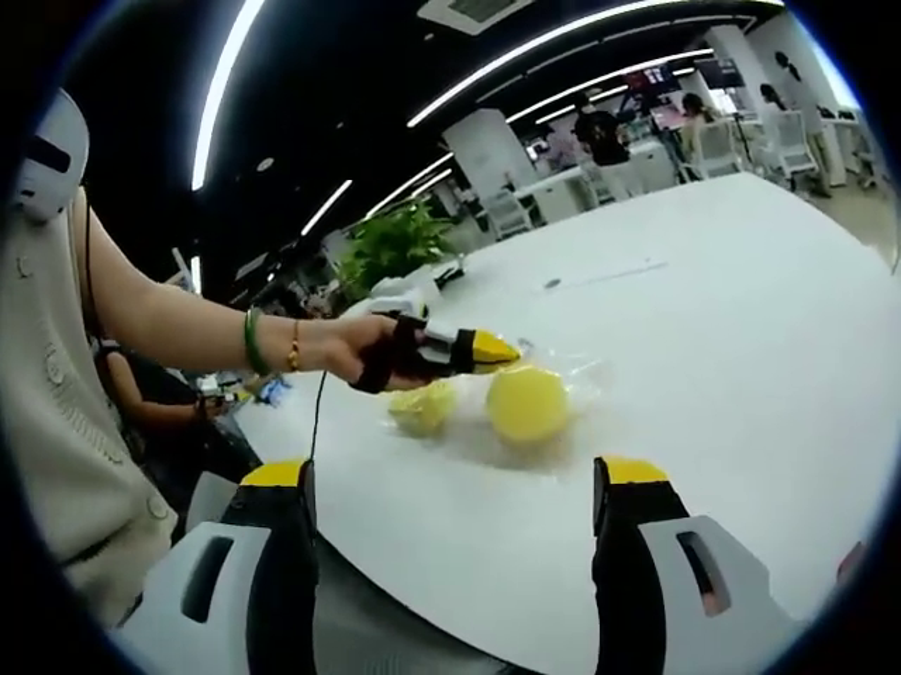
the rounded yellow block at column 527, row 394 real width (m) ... 0.082
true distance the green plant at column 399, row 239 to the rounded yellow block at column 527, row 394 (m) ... 0.657
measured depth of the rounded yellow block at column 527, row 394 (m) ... 0.282
